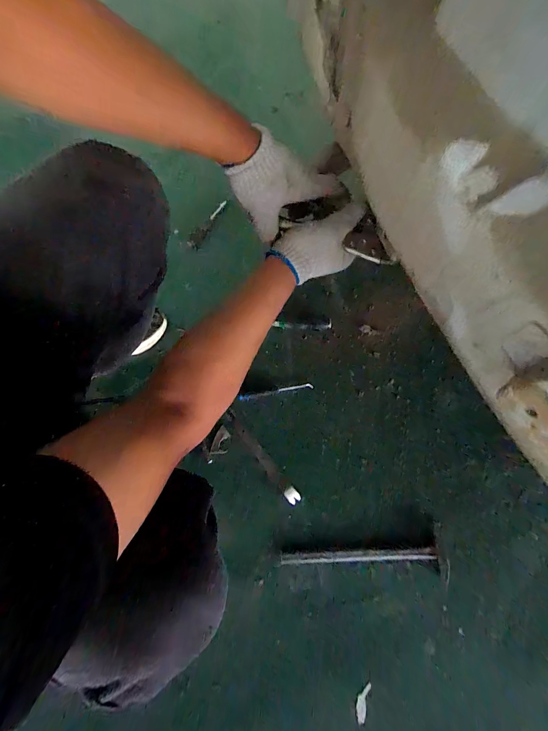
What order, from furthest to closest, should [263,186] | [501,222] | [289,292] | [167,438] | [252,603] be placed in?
[252,603] → [289,292] → [263,186] → [167,438] → [501,222]

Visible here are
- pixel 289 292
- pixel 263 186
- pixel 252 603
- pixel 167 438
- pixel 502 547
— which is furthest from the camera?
pixel 502 547

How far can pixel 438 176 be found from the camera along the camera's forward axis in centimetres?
20.0

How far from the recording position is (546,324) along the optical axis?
0.173 m

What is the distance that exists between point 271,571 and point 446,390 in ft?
1.669

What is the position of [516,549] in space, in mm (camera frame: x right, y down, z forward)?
(446, 338, 569)

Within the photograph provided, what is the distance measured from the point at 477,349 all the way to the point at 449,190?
11.4 centimetres

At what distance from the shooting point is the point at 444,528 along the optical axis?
0.586 meters

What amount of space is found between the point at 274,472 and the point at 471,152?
588 mm

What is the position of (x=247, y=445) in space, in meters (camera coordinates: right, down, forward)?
(-0.055, 0.170, 0.658)

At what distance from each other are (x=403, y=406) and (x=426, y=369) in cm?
9.5

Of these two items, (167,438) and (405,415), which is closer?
(167,438)

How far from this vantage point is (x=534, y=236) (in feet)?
0.556

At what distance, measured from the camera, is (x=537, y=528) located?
570 mm

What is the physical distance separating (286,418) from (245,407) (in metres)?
0.092

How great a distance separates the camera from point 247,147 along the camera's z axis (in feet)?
1.111

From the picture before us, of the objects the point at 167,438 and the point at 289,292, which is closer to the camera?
the point at 167,438

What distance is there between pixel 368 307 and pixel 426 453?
0.335 metres

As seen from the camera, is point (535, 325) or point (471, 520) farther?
point (471, 520)

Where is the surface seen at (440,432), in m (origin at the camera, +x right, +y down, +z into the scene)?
(0.346, 0.138, 0.643)

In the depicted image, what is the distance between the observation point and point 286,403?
0.675 meters

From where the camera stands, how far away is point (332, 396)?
2.212 ft

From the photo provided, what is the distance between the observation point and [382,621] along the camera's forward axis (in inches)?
22.00
